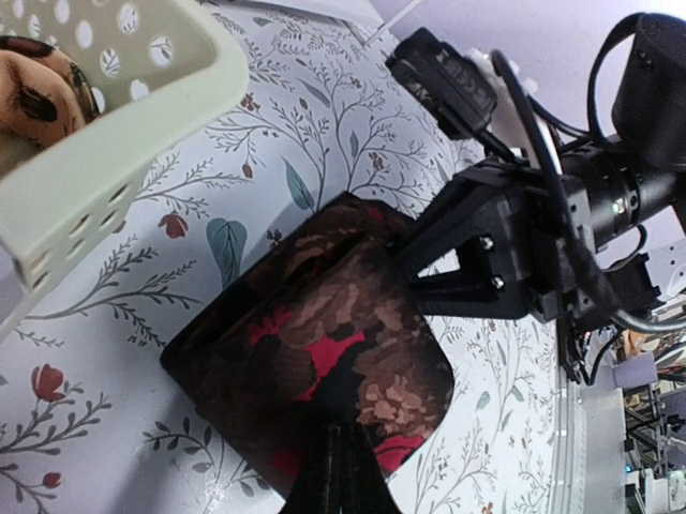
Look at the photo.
Would the jaws have to travel up or down in the wrist-cam image to be aimed directly at the fabric located at (319, 337)? Use a full sentence. To face the fabric located at (319, 337) head-on, the arm should shift in its camera frame up.
Project the fingertip-to-fabric located at (319, 337) vector onto the approach axis: how long is it, in m? Use a full sentence. Along the tool axis, the fabric located at (319, 337) sits beyond the tool tip by 0.017 m.
Side of the floral cloth located at (103, 436) with respect to the end effector: left or right? Use a full sentence. Compared with the jaws, the floral cloth located at (103, 436) is off to the left.
By how much, and which way, is the fabric located at (319, 337) off to the side of the gripper, in m? Use a full sentence. The side offset from the fingertips to the fabric located at (319, 337) works out to 0.006 m left.
Report the depth value at the floral cloth located at (103, 436). Report lengths in m. Use a full sentence. In camera coordinates, the floral cloth located at (103, 436) has a depth of 0.088 m.
